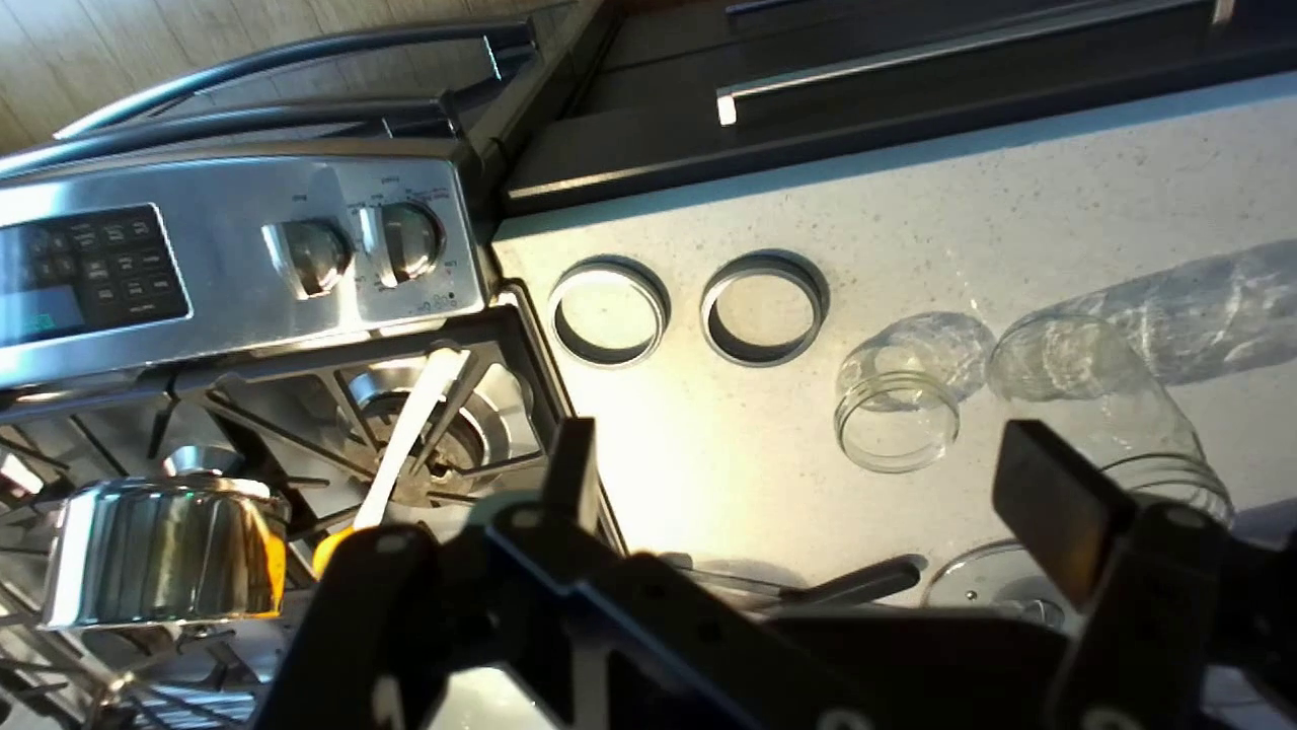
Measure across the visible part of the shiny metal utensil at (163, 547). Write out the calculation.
Real span ≈ 11.1 cm
Endpoints: (160, 478), (167, 623)
Span in pixels = sqrt((167 - 160)^2 + (623 - 478)^2) = 145 px
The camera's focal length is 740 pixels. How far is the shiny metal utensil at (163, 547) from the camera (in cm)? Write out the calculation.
Depth = focal length * real span / span in pixels = 740 * 11.1 / 145 = 56.6 cm
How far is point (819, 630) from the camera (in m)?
0.094
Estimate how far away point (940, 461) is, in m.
0.609
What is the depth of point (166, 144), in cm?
64.1
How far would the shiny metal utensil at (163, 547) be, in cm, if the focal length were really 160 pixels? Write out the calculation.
Depth = focal length * real span / span in pixels = 160 * 11.1 / 145 = 12.2 cm
